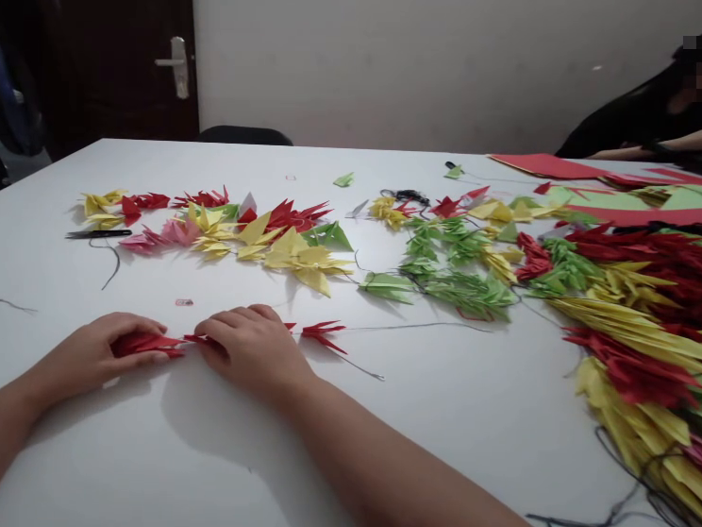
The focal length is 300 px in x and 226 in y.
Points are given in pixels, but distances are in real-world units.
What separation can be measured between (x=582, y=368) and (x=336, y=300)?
25.4cm

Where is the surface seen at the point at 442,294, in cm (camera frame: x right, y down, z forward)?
(10.7, 5.1, 46.2)

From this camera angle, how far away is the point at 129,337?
0.823 ft

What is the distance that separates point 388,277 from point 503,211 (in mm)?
413

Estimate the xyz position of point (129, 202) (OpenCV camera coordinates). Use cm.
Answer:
(-38.7, -14.3, 43.5)

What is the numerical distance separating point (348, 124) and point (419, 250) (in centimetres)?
148.1

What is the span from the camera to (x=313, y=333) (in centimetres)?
34.4

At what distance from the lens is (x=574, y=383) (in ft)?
1.360

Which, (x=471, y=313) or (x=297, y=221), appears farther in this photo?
(x=297, y=221)

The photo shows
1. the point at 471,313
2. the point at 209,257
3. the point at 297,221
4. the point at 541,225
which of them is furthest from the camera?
the point at 541,225

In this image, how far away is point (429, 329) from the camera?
418mm

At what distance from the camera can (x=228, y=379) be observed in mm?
259

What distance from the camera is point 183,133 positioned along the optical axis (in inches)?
56.99

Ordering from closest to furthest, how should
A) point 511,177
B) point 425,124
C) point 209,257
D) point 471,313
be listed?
point 209,257 → point 471,313 → point 511,177 → point 425,124

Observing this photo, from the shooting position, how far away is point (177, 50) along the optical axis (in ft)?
3.693

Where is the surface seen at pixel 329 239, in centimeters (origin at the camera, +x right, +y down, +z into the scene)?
(-3.6, -5.1, 50.6)

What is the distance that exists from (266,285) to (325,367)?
0.484ft

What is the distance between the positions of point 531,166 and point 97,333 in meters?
1.266

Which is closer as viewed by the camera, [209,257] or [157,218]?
[209,257]

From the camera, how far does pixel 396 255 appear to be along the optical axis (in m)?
0.530

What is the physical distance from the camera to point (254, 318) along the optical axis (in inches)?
11.05

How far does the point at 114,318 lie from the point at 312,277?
0.845 feet

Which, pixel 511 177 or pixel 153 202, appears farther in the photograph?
pixel 511 177
